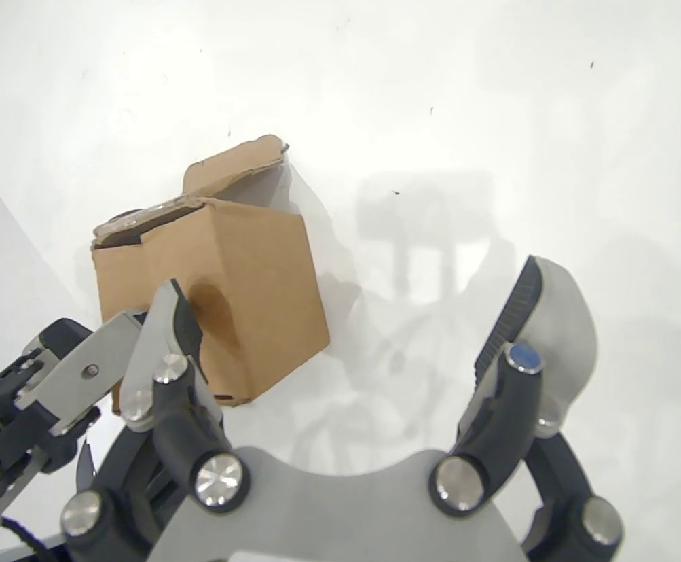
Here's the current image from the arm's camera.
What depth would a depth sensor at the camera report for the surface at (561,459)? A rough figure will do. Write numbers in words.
Seventy-nine millimetres

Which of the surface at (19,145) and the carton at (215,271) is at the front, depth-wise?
The carton at (215,271)

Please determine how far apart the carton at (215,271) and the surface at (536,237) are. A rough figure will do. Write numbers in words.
One hundred fifty millimetres

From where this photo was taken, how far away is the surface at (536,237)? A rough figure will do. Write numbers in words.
One hundred sixty millimetres

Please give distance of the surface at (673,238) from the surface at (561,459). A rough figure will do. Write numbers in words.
One hundred thirty-three millimetres

